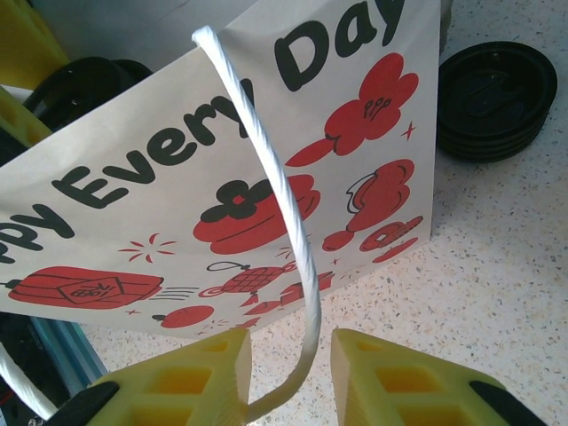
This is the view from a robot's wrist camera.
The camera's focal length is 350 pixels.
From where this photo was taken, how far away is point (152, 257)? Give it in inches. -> 6.0
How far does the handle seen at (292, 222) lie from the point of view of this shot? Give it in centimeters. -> 8.1
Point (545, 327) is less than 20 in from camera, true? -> Yes
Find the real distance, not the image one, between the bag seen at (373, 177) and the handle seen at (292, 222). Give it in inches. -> 3.9
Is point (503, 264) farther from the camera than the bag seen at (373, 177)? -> Yes
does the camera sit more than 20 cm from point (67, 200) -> No
